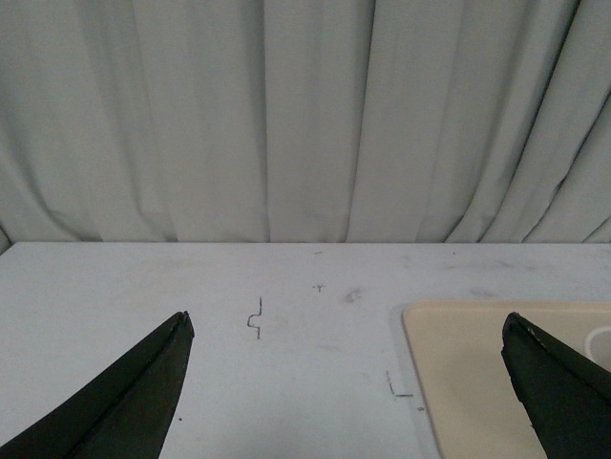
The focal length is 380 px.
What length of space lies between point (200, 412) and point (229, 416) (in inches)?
1.08

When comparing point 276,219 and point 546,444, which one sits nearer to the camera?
point 546,444

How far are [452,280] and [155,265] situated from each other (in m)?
0.421

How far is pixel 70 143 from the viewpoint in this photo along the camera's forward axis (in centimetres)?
46.8

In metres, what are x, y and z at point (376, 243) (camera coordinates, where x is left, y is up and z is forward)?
(-0.113, -0.013, 0.603)

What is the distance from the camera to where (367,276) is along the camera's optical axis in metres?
0.534

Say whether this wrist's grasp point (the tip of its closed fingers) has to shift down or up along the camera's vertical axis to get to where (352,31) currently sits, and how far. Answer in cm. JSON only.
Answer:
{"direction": "up", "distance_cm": 23.7}

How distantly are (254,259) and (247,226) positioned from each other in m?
0.050

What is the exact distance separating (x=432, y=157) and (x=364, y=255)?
0.174 meters

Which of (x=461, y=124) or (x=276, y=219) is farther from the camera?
(x=276, y=219)

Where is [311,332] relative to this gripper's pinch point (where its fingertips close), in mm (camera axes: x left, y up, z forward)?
(1, -91, 340)

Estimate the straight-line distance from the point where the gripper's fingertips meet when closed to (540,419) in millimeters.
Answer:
51

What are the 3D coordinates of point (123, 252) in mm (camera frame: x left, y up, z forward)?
(272, -27, 569)

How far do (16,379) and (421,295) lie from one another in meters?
0.464

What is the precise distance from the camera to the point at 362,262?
563 mm

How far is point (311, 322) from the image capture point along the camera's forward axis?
0.455 metres

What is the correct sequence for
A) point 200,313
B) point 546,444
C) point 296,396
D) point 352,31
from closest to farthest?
point 546,444
point 296,396
point 352,31
point 200,313

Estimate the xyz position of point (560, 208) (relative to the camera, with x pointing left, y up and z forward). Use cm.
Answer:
(-37.5, 3.8, 55.4)

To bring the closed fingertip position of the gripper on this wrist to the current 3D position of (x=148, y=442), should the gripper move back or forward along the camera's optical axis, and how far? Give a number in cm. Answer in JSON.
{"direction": "back", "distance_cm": 2.2}

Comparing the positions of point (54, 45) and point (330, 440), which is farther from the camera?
point (54, 45)

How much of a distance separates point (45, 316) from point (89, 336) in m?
0.075

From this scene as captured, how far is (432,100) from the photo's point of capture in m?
0.451

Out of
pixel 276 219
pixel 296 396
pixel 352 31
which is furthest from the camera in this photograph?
pixel 276 219

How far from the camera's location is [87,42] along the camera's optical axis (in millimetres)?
402

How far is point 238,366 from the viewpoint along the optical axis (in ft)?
1.307

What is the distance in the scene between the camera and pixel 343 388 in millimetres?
378

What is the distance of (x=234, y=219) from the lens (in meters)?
0.550
